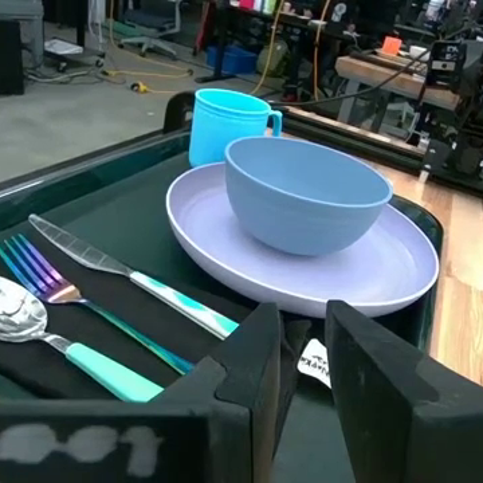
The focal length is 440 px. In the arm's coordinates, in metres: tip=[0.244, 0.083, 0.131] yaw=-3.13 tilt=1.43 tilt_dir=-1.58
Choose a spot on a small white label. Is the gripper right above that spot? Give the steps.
Small white label: at (315, 362)
Spot straight below the gripper: below the picture
Offset right in the picture ≈ 0.050 m
Offset up in the picture ≈ 0.133 m
Picture right, in the arm's axes = (cos(yaw), sin(yaw)) = (cos(-3.13), sin(-3.13)) = (-1.000, -0.012)
Picture up, in the arm's axes = (-sin(yaw), cos(yaw)) = (0.012, -1.000)
Move = offset right × picture right + offset up × picture up = 0.050 × (-1.000, -0.012) + 0.133 × (0.012, -1.000) = (-0.048, -0.134) m
Target = tip + move = (0.244, 0.083) + (-0.048, -0.134) = (0.196, -0.051) m
Length of the move = √((-0.048)² + (-0.134)²) = 0.142 m
Lined up (within 0.02 m)? 0.142 ≥ 0.02, so no
